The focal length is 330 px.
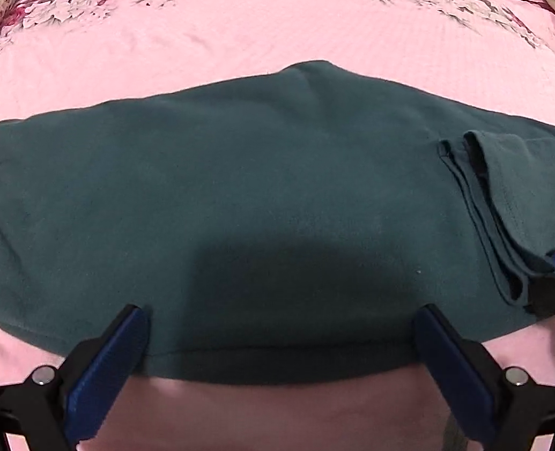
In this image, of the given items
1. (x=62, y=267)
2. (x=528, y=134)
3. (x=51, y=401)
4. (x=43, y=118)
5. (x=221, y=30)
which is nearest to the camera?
(x=51, y=401)

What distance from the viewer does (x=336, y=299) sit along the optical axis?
0.121m

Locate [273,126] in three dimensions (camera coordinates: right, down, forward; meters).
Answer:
(-0.002, -0.053, 0.170)

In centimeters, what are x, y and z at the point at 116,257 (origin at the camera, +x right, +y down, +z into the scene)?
(-6.8, 1.4, 12.8)

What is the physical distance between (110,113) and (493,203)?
217 millimetres

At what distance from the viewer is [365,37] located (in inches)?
10.55

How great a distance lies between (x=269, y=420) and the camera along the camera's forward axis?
0.101 m

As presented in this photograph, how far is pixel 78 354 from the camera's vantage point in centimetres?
7.7

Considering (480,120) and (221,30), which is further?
(221,30)

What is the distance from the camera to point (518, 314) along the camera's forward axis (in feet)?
0.385

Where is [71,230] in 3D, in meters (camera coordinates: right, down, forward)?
(-0.096, 0.003, 0.132)

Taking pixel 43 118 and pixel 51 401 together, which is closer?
pixel 51 401

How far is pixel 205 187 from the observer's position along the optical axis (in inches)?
5.79

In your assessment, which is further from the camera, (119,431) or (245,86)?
(245,86)

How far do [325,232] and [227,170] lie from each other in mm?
55

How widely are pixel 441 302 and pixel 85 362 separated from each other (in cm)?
12.8

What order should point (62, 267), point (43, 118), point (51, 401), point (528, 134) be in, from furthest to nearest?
1. point (528, 134)
2. point (43, 118)
3. point (62, 267)
4. point (51, 401)

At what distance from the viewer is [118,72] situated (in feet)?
0.753

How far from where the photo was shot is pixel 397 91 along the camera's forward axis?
0.190m

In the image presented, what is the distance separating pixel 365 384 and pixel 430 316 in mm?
34

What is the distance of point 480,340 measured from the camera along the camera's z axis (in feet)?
0.374

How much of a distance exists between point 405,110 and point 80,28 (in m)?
0.366

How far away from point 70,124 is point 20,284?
0.100 m
